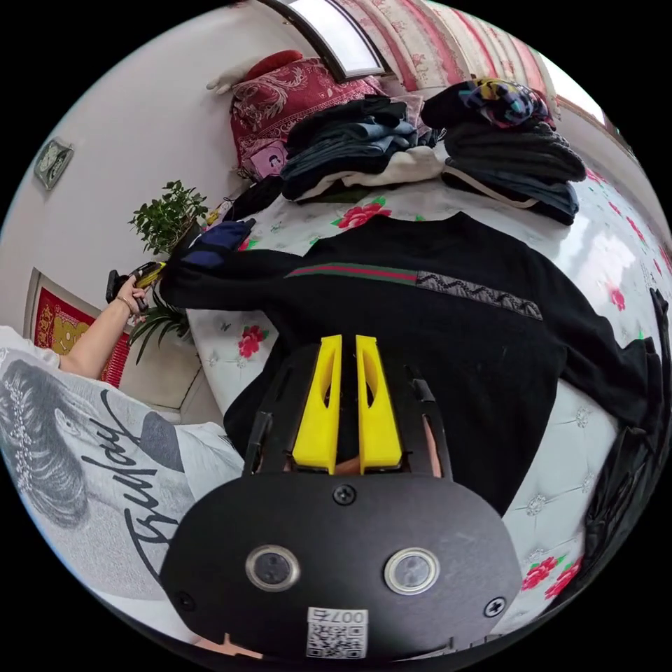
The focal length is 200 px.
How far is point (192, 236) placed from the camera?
753mm

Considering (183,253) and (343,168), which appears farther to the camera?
(183,253)

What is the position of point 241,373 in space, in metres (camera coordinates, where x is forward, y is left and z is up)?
(0.422, 0.223, -0.071)

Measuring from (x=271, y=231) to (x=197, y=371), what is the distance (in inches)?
80.85

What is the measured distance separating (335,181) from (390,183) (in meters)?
0.178

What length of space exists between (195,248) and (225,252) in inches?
6.87

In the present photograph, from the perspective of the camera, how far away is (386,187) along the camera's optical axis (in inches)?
19.13

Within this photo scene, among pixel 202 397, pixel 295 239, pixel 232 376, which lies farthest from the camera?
pixel 202 397

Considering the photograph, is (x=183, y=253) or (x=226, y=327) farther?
(x=183, y=253)

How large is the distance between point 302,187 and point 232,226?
360 millimetres

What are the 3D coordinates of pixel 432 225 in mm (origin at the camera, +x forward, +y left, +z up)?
(348, -204, 250)

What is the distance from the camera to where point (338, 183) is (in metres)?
0.506

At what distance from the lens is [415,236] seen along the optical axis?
1.153 ft

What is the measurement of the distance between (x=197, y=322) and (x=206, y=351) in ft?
0.572

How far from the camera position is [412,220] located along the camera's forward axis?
0.396 metres

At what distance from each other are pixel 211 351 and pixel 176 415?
240.9 centimetres

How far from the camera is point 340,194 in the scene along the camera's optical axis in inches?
20.76

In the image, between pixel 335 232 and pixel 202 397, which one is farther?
pixel 202 397

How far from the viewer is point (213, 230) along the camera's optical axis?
0.686 meters

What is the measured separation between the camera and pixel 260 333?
0.443 m

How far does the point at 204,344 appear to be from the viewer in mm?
533

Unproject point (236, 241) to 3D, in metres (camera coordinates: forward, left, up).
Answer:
(0.675, 0.407, 0.413)

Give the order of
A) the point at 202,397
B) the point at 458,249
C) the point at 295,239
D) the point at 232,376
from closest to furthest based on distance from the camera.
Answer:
the point at 458,249 < the point at 232,376 < the point at 295,239 < the point at 202,397
